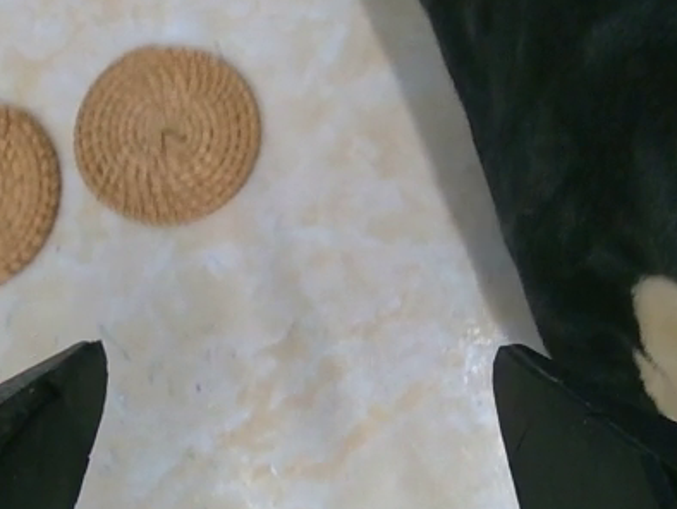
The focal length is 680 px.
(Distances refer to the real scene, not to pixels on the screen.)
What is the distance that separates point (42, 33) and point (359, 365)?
251mm

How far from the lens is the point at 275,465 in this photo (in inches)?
12.80

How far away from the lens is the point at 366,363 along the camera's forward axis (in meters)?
0.33

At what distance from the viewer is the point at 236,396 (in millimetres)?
331

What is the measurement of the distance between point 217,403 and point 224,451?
23 mm

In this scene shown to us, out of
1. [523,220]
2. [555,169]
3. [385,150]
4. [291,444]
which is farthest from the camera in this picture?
[385,150]

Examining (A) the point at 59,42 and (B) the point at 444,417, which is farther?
(A) the point at 59,42

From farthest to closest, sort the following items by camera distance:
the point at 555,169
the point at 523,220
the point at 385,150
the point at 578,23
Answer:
the point at 385,150 → the point at 523,220 → the point at 555,169 → the point at 578,23

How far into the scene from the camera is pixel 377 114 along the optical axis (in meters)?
0.35

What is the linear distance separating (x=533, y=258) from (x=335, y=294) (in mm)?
102

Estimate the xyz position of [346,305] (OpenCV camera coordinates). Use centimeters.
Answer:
(0.4, 2.5, 33.8)

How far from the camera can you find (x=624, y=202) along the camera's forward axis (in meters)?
0.22

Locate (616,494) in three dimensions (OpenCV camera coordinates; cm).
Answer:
(3.7, 3.2, 9.0)

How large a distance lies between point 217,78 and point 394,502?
0.23 meters

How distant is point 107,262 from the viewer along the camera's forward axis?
0.34 m

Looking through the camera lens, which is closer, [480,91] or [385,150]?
[480,91]

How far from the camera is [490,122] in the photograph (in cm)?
29.3

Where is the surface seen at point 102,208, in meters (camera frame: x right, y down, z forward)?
(-0.124, -0.024, 0.349)

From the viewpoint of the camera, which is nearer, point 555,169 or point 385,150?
point 555,169

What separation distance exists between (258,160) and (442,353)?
136mm

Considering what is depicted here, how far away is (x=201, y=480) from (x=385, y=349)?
0.11m

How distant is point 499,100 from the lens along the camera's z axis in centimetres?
27.5

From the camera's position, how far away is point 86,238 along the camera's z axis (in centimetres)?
34.6
